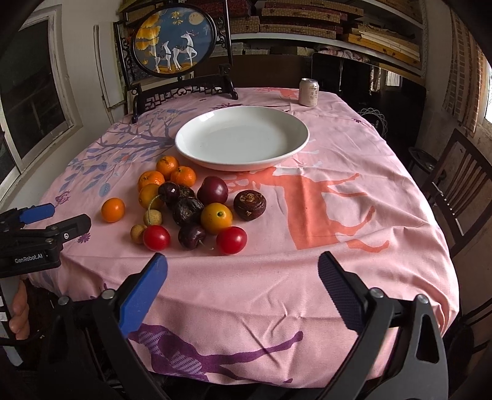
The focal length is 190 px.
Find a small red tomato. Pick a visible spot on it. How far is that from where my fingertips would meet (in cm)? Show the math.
Where the fingertips would meet: pixel (245, 253), depth ≈ 12.9 cm
Small red tomato: pixel (231, 239), depth ≈ 18.8 cm
Forward = object depth - fingertip depth = 18.8 - 12.9 = 5.9 cm
Right of the fingertips ≈ -1.3 cm
Down from the fingertips ≈ 0.2 cm
Total distance = √(forward² + right² + down²) = √(5.9² + (-1.3)² + 0.2²) = 6.0 cm
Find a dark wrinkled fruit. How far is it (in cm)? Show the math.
Location: (250, 203)
Edge pixels: (239, 192), (259, 216)
Apparent size = √((259 - 239)² + (216 - 192)²) = 31 px
Real size ≈ 3.9 cm
Distance = focal length · real size / apparent size = 190 · 3.9 / 31 = 23.9 cm
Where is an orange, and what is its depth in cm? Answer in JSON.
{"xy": [113, 207], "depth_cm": 22.3}
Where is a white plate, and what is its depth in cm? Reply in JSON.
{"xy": [241, 138], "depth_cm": 36.7}
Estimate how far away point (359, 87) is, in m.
2.007
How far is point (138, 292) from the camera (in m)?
0.072
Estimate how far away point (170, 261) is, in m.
0.165
